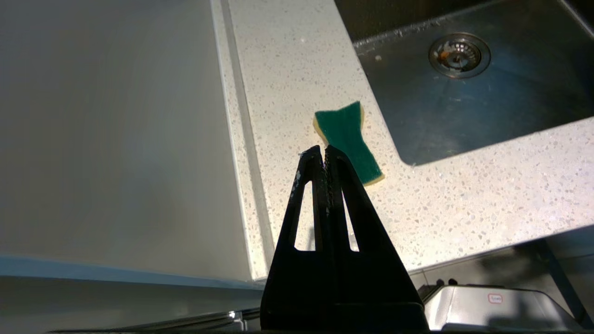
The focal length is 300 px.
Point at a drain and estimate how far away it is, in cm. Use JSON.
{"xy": [458, 51], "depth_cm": 48.1}
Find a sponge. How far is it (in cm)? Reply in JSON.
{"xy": [337, 123], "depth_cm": 33.8}
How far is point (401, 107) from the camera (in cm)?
45.3
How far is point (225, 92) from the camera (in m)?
0.361
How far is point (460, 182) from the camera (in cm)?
30.5
